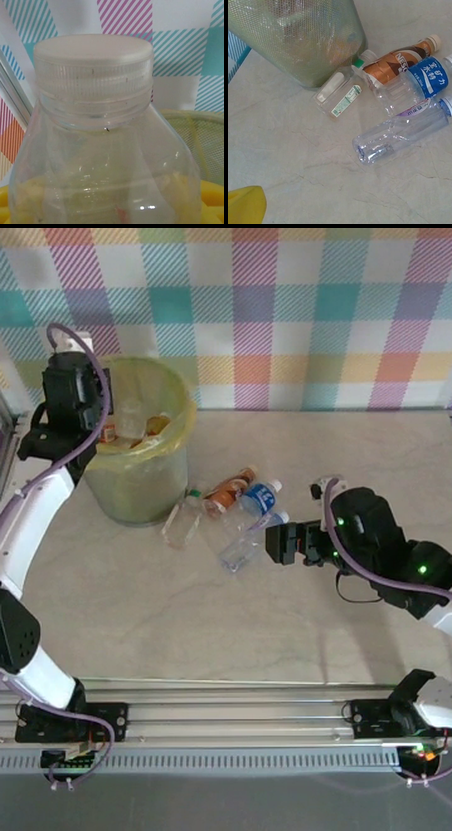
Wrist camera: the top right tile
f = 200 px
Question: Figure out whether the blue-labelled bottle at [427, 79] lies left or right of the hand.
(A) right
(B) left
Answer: A

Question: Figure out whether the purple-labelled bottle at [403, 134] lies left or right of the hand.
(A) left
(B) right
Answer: B

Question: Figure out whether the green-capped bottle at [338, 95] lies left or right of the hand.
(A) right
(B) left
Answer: B

